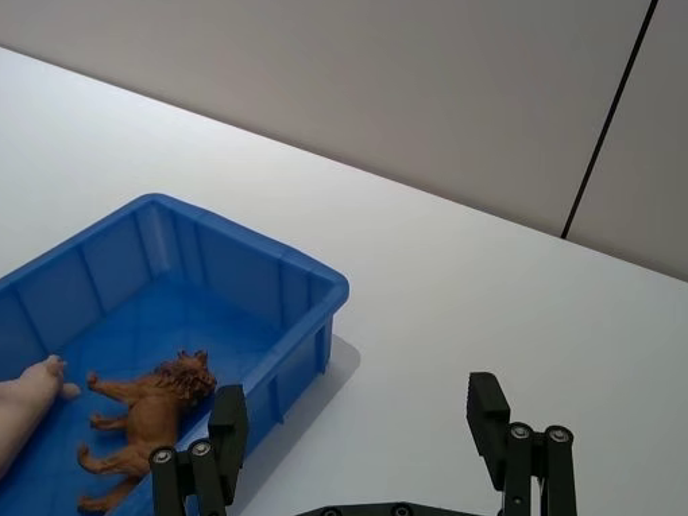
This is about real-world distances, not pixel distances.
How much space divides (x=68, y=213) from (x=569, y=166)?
0.455 m

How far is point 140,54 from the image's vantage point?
65.9 centimetres

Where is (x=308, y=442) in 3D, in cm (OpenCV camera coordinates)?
(-2.2, 11.1, 31.9)

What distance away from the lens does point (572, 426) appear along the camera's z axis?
0.334 meters

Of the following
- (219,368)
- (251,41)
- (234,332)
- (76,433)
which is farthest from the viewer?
(251,41)

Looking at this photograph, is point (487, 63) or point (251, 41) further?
point (251, 41)

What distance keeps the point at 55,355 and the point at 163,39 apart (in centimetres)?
42.4

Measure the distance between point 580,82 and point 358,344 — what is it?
10.47 inches

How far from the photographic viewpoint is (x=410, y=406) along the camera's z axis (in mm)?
342

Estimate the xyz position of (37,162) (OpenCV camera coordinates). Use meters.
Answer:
(-0.324, -0.101, 0.556)

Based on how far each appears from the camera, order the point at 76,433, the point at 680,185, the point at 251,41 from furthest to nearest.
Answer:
the point at 251,41
the point at 680,185
the point at 76,433

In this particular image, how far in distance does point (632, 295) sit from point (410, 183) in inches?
9.05

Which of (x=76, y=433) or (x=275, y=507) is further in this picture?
(x=76, y=433)

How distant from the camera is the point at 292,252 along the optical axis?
34.5 centimetres

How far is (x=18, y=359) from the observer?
0.334 meters

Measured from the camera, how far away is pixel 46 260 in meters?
0.331

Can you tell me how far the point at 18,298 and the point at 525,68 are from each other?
403 mm

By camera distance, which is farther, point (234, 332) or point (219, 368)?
point (234, 332)

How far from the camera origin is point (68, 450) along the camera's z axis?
30.6 centimetres

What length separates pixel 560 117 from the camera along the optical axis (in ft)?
1.427

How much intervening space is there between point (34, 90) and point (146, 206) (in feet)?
1.392

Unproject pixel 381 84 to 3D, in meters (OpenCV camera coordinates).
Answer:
(0.035, -0.166, 0.508)

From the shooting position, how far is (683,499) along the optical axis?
29.9 centimetres
